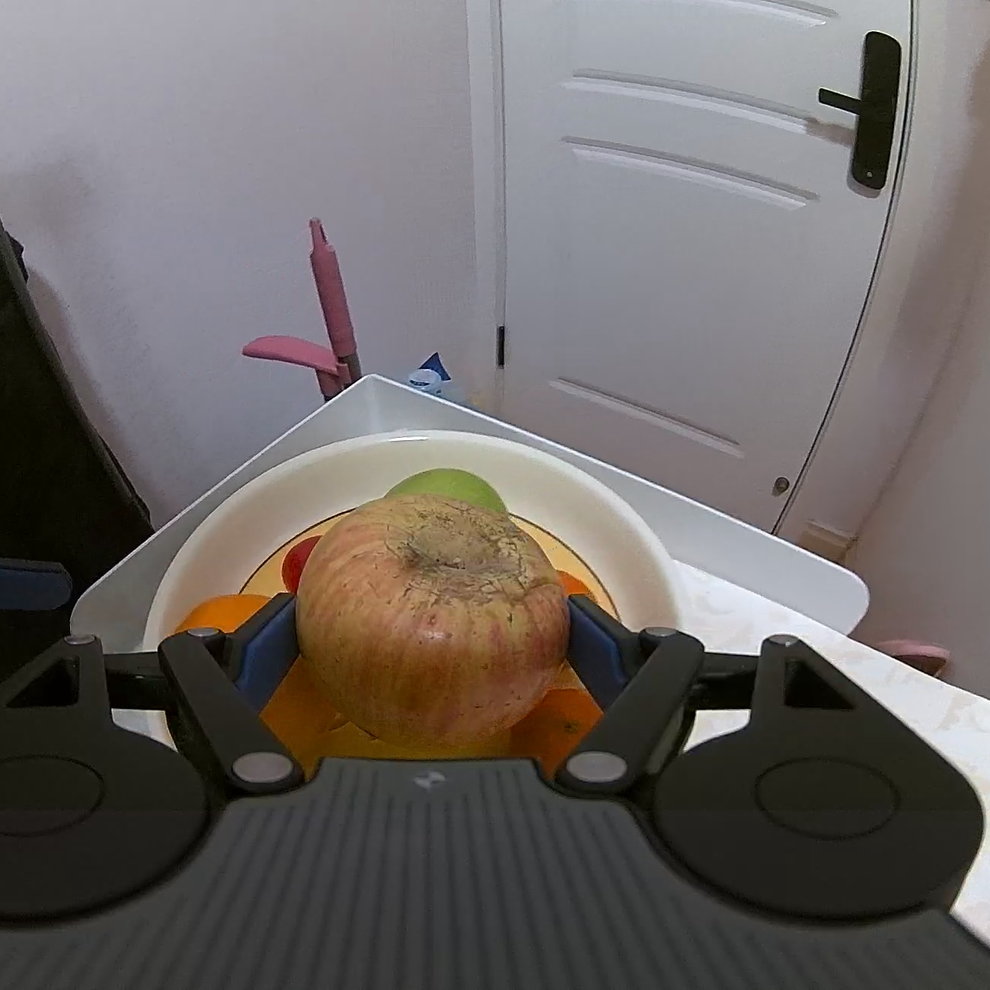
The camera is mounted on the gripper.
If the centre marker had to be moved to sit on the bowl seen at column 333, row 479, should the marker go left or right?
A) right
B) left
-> B
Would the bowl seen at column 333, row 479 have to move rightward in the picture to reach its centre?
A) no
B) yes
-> B
